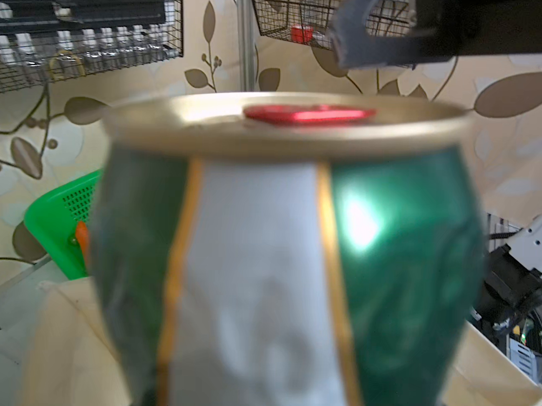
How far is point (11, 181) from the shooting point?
1.660 ft

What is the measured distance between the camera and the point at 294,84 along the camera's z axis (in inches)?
33.34

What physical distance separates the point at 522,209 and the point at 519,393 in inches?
27.12

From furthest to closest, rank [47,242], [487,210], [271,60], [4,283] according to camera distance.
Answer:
[271,60] > [487,210] > [4,283] > [47,242]

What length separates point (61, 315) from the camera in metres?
0.188

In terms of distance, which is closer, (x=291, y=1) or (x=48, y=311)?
(x=48, y=311)

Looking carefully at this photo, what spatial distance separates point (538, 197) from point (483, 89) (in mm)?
275

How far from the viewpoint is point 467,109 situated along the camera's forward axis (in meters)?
0.615

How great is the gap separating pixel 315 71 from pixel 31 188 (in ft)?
2.278

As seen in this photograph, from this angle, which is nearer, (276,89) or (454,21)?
(454,21)

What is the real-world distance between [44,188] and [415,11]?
653 millimetres

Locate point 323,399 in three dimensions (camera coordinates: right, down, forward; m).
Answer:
(0.009, 0.031, 0.045)

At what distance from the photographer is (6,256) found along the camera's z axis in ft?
1.758

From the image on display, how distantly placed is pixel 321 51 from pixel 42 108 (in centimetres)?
62.4

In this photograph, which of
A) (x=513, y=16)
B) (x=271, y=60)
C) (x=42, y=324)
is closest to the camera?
(x=513, y=16)

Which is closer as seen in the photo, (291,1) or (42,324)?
(42,324)

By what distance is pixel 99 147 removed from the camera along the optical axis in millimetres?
612

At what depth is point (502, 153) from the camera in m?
0.619

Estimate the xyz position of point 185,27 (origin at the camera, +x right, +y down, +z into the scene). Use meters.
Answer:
(-0.198, -0.386, 0.685)

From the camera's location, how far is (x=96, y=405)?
0.183 metres

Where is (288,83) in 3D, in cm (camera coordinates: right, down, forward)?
(5.5, -34.0, 85.9)

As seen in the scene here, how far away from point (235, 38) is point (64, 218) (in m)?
0.615

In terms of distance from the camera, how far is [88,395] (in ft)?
0.598
